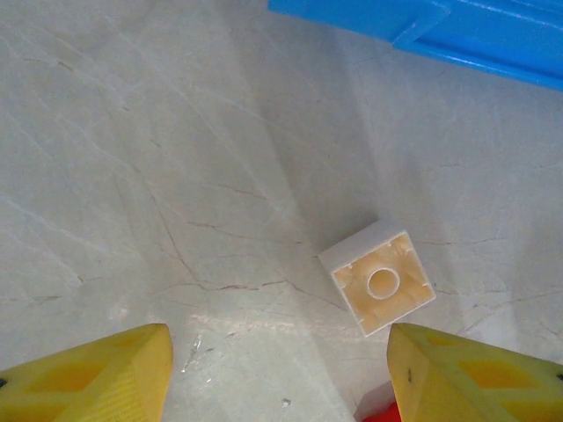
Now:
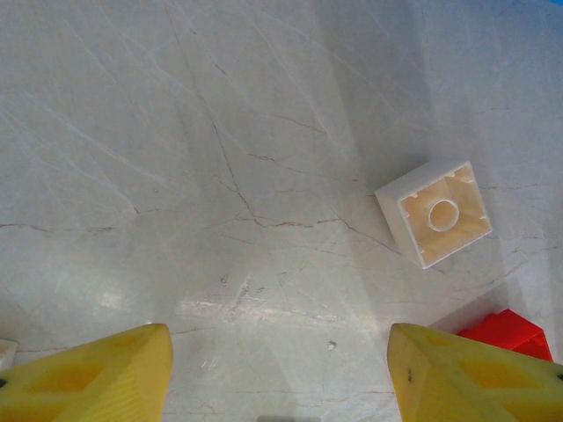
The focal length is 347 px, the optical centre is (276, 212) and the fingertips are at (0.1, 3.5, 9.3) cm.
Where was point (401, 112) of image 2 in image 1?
[343, 173]
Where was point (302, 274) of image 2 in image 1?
[250, 335]
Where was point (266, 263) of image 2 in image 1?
[213, 325]
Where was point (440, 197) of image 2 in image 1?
[378, 265]
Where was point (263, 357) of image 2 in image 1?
[216, 416]
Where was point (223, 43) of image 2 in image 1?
[157, 118]
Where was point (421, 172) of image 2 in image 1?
[360, 239]
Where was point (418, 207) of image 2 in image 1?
[356, 275]
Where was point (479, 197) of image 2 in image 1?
[420, 265]
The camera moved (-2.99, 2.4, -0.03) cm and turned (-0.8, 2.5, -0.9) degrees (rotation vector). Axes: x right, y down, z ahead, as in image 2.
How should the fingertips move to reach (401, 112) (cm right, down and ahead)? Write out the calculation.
In image 1: (343, 173)
Lens distortion: small
Without the rotation = (343, 173) rotated by (0.8, -2.5, 0.9) degrees = (328, 169)
Shift in x = 328 − 401 = -73 px
Pixels from centre = 328 − 276 = 52 px
Depth = (focal length × move right − pixels from centre × move ahead) ÷ shift = (347 × (-2.99) − 52 × (-0.03)) ÷ (-73) = (-1037.53 − (-1.56)) ÷ (-73) = -1035.97 ÷ (-73) = 14.2 cm
Right of the camera = (x − centre x) × depth ÷ focal length = (401 − 276) × 14.2 ÷ 347 = 5.1 cm
Down from the camera = (y − centre y) × depth ÷ focal length = (112 − 212) × 14.2 ÷ 347 = -4.1 cm
From the fingertips = (right, down, depth) − fingertips = (5.1, -4.1, 14.2) − (0.1, 3.5, 9.3) = (5.0, -7.6, 4.9) cm
Is that point where the fingertips would close? no
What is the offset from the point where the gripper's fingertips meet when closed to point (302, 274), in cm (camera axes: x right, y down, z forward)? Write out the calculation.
In image 1: (250, 335)
Lens distortion: small
Without the rotation = (250, 335) rotated by (0.8, -2.5, 0.9) degrees = (233, 330)
Shift in x = 233 − 302 = -69 px
Pixels from centre = 233 − 276 = -43 px
Depth = (focal length × move right − pixels from centre × move ahead) ÷ shift = (347 × (-2.99) − (-43) × (-0.03)) ÷ (-69) = (-1037.53 − 1.29) ÷ (-69) = -1038.82 ÷ (-69) = 15.1 cm
Right of the camera = (x − centre x) × depth ÷ focal length = (302 − 276) × 15.1 ÷ 347 = 1.1 cm
Down from the camera = (y − centre y) × depth ÷ focal length = (274 − 212) × 15.1 ÷ 347 = 2.7 cm
From the fingertips = (right, down, depth) − fingertips = (1.1, 2.7, 15.1) − (0.1, 3.5, 9.3) = (1.0, -0.8, 5.8) cm
Is that point where the fingertips would close? no
